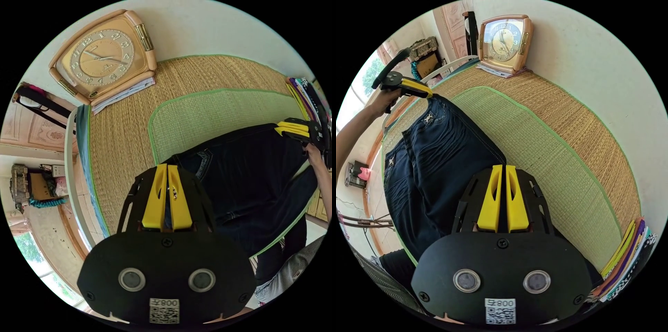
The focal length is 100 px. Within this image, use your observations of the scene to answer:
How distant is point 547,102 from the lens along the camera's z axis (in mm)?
358

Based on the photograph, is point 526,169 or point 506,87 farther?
point 506,87

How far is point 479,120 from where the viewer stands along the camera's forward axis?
1.172ft

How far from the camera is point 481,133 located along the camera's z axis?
0.978ft

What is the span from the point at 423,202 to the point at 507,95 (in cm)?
56.2

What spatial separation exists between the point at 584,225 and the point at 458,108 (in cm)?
67.0

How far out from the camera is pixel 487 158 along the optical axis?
0.986 feet

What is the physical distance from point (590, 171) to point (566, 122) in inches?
8.69

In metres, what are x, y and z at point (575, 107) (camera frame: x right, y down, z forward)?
(0.353, -0.311, 0.349)

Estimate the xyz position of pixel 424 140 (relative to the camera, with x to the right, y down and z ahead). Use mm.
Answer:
(-339, -127, 325)

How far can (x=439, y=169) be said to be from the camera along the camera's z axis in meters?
0.299

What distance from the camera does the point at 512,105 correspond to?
36.5 cm

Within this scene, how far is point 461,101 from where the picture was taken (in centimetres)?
40.0

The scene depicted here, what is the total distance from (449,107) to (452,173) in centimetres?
32.0

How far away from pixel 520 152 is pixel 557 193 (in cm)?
18.2

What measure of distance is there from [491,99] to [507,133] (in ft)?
0.708

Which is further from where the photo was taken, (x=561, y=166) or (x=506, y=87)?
(x=506, y=87)

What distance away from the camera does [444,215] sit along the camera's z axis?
0.259 m

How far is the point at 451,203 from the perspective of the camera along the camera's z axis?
26.9cm

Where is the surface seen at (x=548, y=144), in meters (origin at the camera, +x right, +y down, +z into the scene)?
(0.157, -0.091, 0.317)

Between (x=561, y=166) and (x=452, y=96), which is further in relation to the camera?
(x=452, y=96)
